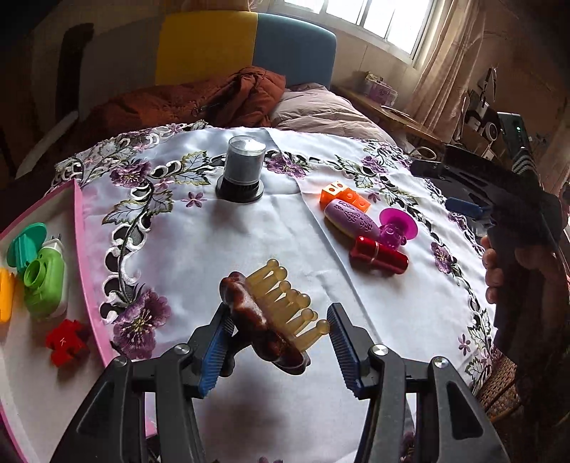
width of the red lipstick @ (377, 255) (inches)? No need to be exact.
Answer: 1 inch
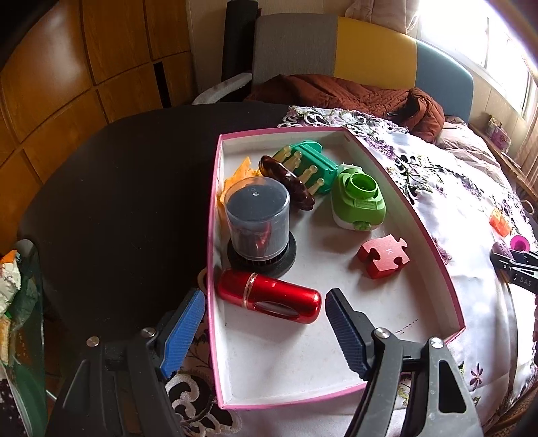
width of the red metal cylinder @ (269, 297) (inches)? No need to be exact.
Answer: 1 inch
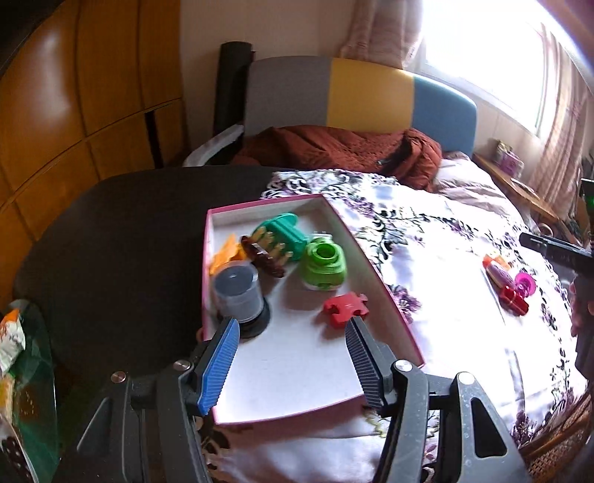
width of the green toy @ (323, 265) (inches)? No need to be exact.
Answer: 2 inches
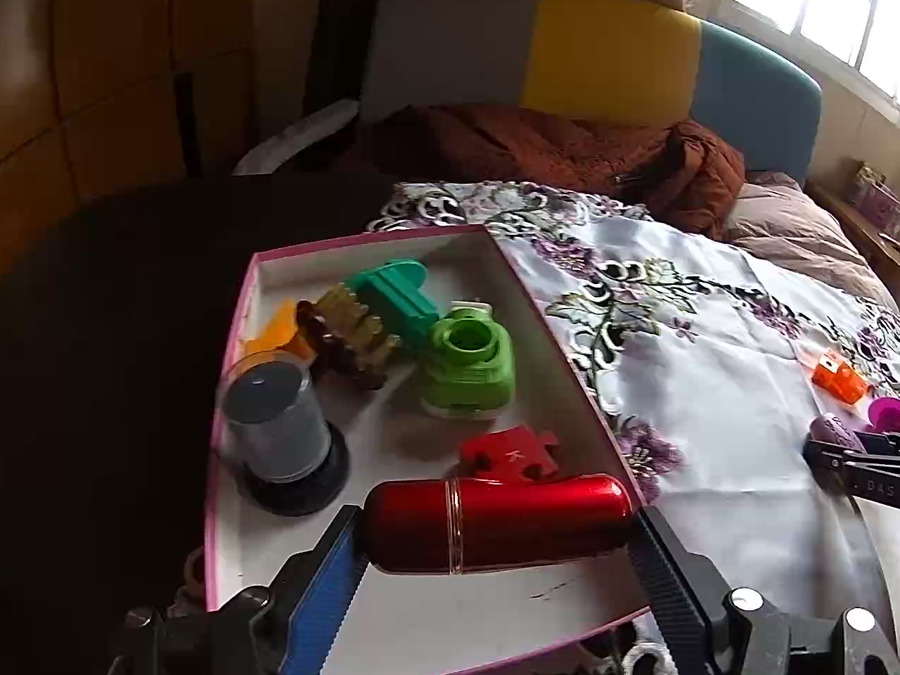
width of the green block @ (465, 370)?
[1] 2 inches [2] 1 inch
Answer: [1] 2 inches
